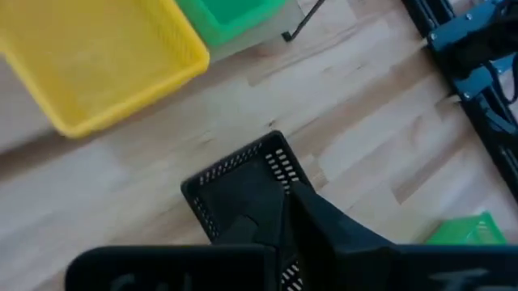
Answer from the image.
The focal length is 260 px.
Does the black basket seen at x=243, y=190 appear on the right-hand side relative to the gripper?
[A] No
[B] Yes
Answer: A
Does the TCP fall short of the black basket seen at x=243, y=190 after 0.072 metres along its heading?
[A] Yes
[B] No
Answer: A
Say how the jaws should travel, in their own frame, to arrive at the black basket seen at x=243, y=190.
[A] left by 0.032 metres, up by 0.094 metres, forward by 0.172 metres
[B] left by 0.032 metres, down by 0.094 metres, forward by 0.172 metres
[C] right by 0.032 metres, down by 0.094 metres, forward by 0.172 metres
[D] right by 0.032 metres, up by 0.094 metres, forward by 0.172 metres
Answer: B
